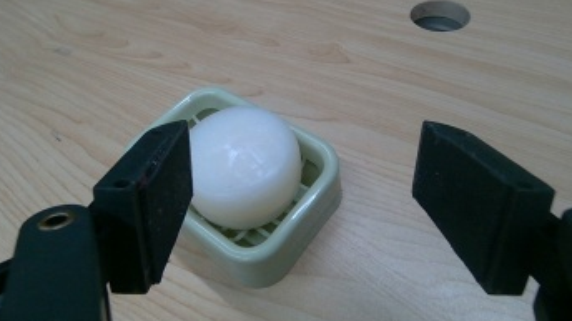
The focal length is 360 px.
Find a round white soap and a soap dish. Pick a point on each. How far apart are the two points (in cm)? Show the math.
Round white soap: pixel (246, 158), depth ≈ 18.1 cm
Soap dish: pixel (255, 253), depth ≈ 17.2 cm
Gap across the image ≈ 4.5 cm
Depth gap = 18.1 − 17.2 = 0.9 cm
Total distance = √(gap across the image² + depth gap²) = √(4.5² + 0.9²) = 4.6 cm
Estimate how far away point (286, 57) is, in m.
0.313
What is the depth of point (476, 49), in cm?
28.5
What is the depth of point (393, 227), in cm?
20.3
